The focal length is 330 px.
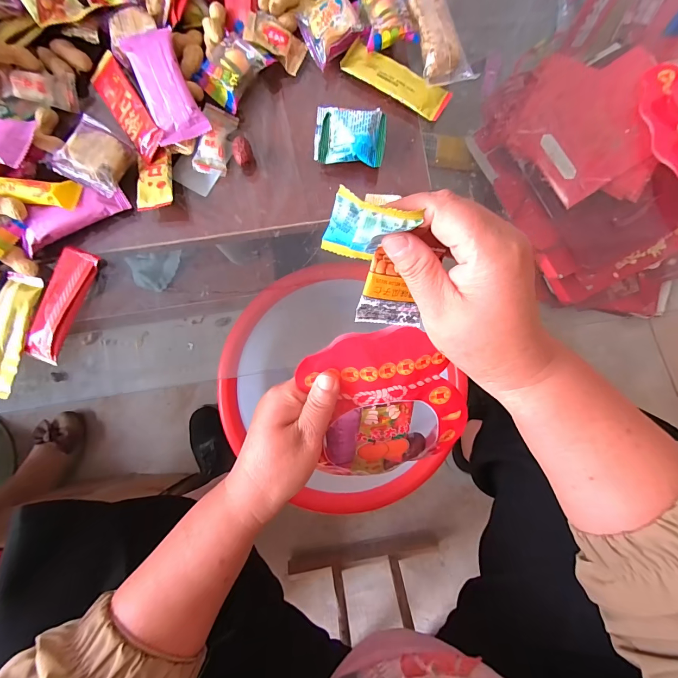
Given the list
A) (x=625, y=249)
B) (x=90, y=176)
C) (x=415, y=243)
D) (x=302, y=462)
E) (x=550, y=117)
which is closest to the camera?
(x=415, y=243)

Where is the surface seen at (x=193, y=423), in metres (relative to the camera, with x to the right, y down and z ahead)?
(-0.319, 0.185, 0.730)

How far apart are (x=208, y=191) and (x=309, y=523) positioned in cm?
70.1

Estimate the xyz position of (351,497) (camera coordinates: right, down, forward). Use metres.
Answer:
(0.018, 0.235, 0.492)

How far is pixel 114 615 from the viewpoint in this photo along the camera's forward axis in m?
0.220

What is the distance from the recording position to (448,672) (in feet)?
0.843

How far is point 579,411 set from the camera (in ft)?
0.647

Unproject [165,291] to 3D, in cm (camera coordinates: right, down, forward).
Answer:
(-34.3, -9.4, 65.9)

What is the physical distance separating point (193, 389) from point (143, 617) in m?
0.588

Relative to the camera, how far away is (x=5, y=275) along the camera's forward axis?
0.292 metres

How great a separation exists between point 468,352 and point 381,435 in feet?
0.443

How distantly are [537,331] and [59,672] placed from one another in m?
0.351

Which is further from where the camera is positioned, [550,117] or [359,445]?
[550,117]

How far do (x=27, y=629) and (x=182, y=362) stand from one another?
1.872 feet

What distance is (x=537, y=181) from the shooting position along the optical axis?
670mm

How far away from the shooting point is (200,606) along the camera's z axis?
225 millimetres

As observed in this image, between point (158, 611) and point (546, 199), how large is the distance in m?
0.835

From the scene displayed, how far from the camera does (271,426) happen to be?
249 millimetres

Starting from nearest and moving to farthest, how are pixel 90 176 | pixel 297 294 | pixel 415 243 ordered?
pixel 415 243, pixel 90 176, pixel 297 294

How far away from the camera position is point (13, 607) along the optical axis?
0.820 feet

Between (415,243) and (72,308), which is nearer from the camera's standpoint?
(415,243)

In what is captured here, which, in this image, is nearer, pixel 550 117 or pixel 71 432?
pixel 550 117

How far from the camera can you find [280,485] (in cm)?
24.3
